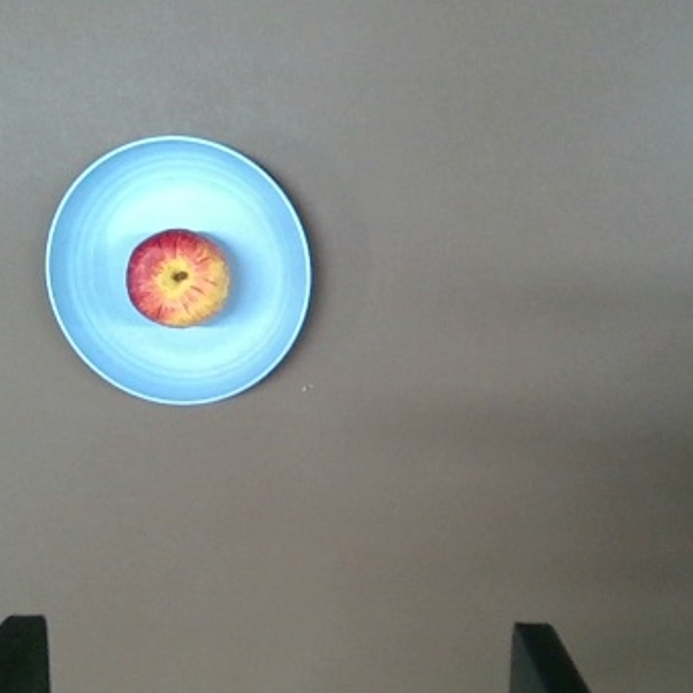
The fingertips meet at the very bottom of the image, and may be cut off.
Query: how far the apple at (x=177, y=270) from gripper fingers
[centimetres]
Result: roughly 40.8 centimetres
